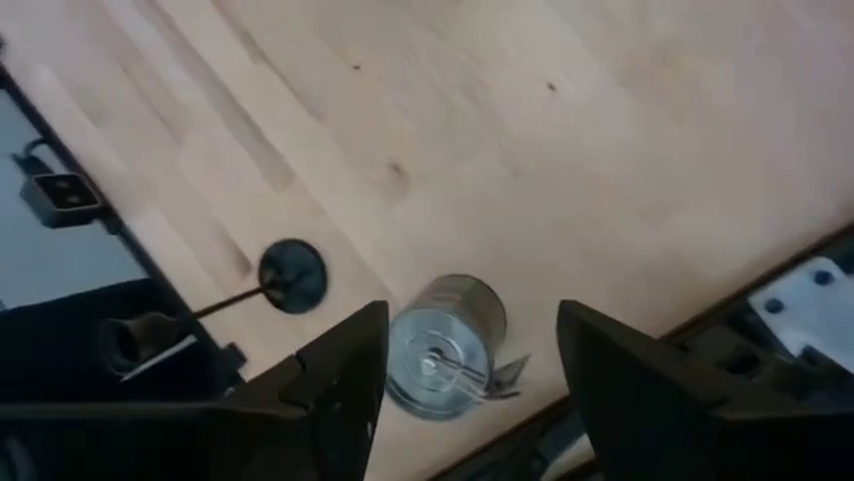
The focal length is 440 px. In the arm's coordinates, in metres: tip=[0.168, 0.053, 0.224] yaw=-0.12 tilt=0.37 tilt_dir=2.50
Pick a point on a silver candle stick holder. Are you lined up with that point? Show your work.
Silver candle stick holder: at (445, 344)
Going straight down, the gripper lands at: (547, 214)
Offset right in the image ≈ -0.052 m
Offset up in the image ≈ -0.074 m
Image right, in the arm's axes = (cos(yaw), sin(yaw)) = (cos(-0.12), sin(-0.12)) = (0.993, -0.120)
Image up, in the arm's axes = (-sin(yaw), cos(yaw)) = (0.120, 0.993)
Move = offset right * image right + offset up * image up = -0.052 * (0.993, -0.120) + (-0.074) * (0.120, 0.993) = (-0.061, -0.067) m
New position = tip + move = (0.168, 0.053) + (-0.061, -0.067) = (0.107, -0.014) m
Distance to move = sqrt((-0.061)^2 + (-0.067)^2) = 0.091 m
Lined up (within 0.02 m)? 0.091 >= 0.02, so no
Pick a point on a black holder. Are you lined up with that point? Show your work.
Black holder: at (290, 273)
Going straight down, the gripper lands at: (547, 214)
Offset right in the image ≈ -0.218 m
Offset up in the image ≈ -0.057 m
Image right, in the arm's axes = (cos(yaw), sin(yaw)) = (cos(-0.12), sin(-0.12)) = (0.993, -0.120)
Image up, in the arm's axes = (-sin(yaw), cos(yaw)) = (0.120, 0.993)
Move = offset right * image right + offset up * image up = -0.218 * (0.993, -0.120) + (-0.057) * (0.120, 0.993) = (-0.223, -0.030) m
New position = tip + move = (0.168, 0.053) + (-0.223, -0.030) = (-0.055, 0.023) m
Distance to move = sqrt((-0.223)^2 + (-0.030)^2) = 0.225 m
Lined up (within 0.02 m)? 0.225 >= 0.02, so no
